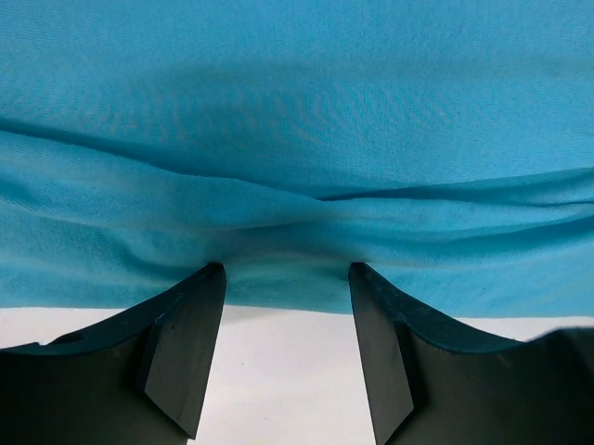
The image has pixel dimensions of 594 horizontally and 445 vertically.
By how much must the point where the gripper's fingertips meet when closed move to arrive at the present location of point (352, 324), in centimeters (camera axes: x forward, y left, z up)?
(3.6, -3.3, -3.3)

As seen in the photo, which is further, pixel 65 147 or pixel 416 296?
pixel 416 296

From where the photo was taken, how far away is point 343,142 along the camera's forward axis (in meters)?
0.123

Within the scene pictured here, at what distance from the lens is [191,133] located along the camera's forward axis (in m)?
0.115

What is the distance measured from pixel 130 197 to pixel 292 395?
0.160 meters

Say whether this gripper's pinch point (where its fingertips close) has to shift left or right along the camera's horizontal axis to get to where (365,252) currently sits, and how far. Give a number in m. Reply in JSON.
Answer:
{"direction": "right", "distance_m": 0.032}

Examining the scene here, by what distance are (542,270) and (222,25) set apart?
0.168 metres

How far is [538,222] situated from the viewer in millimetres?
145

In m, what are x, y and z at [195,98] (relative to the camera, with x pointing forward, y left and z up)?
(0.109, 0.031, 0.039)

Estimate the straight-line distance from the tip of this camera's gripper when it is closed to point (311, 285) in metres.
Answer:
0.017

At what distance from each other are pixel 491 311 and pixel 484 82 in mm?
117

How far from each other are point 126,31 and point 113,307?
0.106 m

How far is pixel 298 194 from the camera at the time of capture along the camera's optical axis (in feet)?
0.416

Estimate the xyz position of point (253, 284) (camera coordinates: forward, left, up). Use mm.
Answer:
(156, 20, -24)

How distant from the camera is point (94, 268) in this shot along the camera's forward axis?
0.137 meters

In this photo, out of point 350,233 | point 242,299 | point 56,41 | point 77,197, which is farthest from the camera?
point 242,299

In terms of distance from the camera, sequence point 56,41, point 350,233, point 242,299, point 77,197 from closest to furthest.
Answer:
1. point 56,41
2. point 77,197
3. point 350,233
4. point 242,299

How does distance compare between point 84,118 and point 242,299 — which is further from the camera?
point 242,299

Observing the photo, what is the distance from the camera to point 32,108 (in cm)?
10.5

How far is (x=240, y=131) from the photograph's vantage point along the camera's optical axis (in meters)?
0.117

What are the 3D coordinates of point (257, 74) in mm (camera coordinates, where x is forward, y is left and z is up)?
(107, 12, 45)

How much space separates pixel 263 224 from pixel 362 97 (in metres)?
0.054

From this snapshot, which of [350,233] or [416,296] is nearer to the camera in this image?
[350,233]

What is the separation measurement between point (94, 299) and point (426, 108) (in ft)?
0.480

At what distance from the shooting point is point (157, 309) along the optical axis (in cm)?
9.3

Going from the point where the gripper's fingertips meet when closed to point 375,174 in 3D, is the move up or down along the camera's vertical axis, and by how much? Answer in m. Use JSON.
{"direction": "up", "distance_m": 0.035}

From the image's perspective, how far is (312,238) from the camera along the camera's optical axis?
5.48 inches
